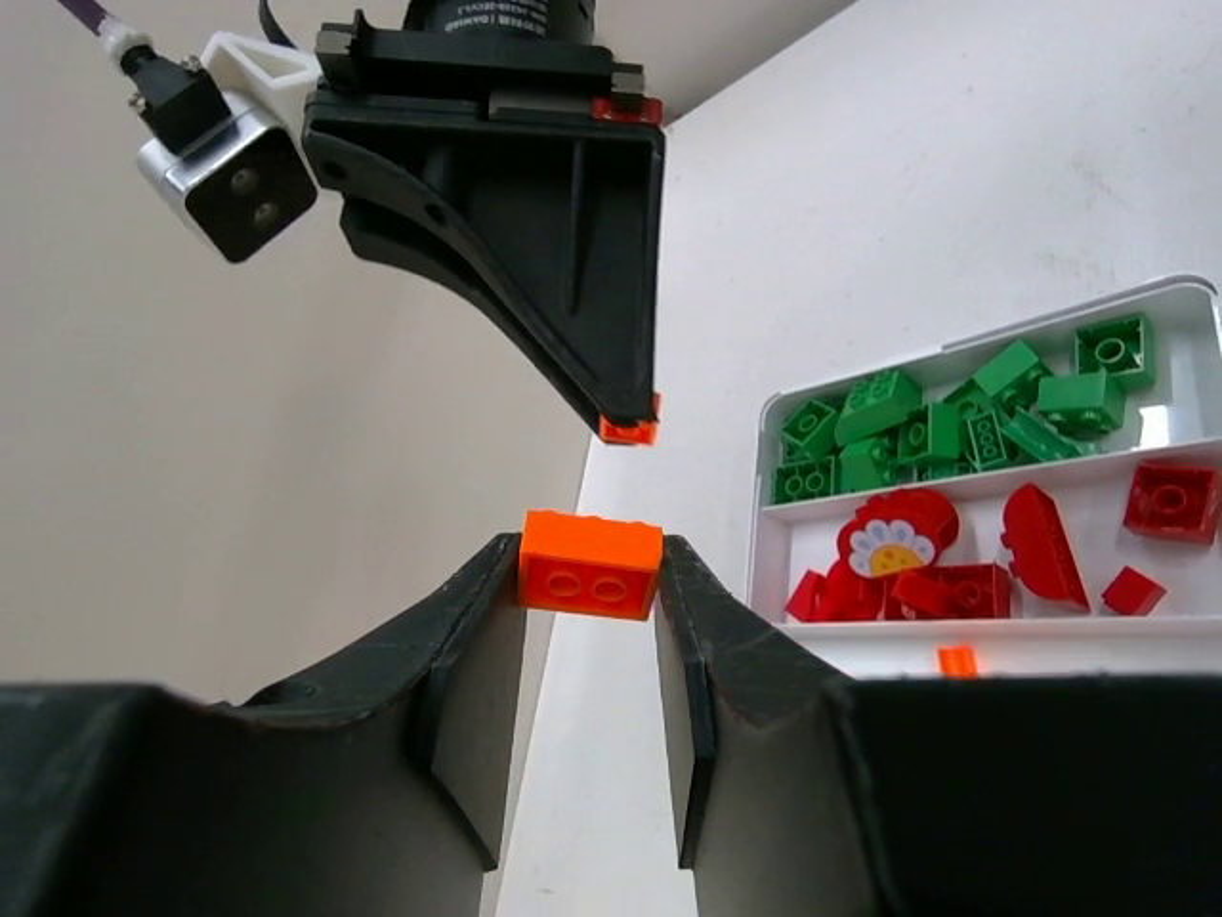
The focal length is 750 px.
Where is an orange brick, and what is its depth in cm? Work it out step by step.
Pixel: (583, 564)
Endpoints: (583, 613), (596, 518)
Apparent size = √((596 − 583)² + (613 − 518)²) = 96 px
Physical size ≈ 1.7 cm
Depth = focal length × physical size / apparent size = 750 × 1.7 / 96 = 13.3 cm
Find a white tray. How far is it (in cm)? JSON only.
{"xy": [1173, 425], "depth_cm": 36.9}
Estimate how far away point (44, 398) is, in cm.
46.7
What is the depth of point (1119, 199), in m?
0.435
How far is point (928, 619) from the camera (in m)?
0.412
